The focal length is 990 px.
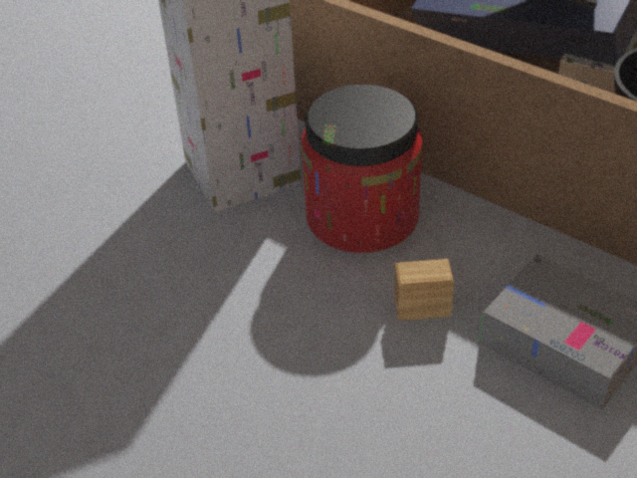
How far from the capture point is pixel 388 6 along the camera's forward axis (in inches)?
35.71

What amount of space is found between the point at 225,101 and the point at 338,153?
94mm

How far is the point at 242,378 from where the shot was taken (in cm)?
62.3

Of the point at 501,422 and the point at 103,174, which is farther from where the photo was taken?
the point at 103,174

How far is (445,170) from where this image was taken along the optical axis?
0.746 metres

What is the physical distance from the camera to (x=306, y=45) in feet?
2.499

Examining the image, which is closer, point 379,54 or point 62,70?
point 379,54

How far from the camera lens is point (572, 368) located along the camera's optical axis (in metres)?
0.590

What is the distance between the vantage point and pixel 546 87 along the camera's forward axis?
642 millimetres

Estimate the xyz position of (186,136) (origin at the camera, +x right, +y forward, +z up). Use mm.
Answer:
(-99, 747, 77)

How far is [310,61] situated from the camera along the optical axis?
76.9cm

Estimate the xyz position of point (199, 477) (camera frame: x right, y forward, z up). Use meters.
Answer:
(-0.068, 0.571, -0.137)

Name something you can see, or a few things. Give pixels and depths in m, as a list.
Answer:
- block [423, 290]: 0.633 m

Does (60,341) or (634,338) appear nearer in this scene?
(634,338)

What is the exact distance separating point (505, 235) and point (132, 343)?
0.889ft

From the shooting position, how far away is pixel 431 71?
69.7 cm

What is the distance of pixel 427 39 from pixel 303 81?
0.452 feet

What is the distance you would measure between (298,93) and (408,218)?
0.171 metres
